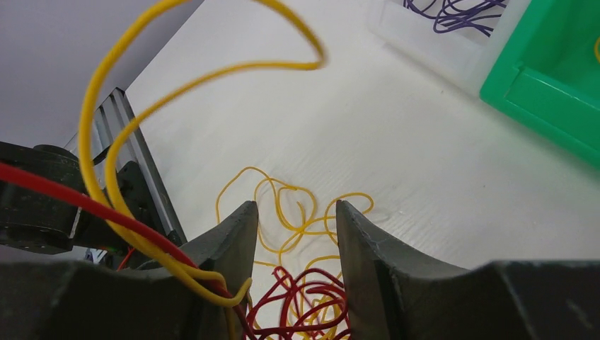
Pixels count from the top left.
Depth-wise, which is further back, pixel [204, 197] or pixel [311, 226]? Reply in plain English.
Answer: I think pixel [204, 197].
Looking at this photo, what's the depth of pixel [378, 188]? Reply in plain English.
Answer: Depth: 240mm.
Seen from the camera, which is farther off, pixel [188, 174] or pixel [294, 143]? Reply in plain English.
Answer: I'd go with pixel [188, 174].
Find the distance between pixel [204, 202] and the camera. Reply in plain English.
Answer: Its depth is about 332mm.
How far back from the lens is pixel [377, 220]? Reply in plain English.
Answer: Roughly 232mm from the viewpoint.
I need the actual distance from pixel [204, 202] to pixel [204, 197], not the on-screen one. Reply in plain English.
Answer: roughly 5mm
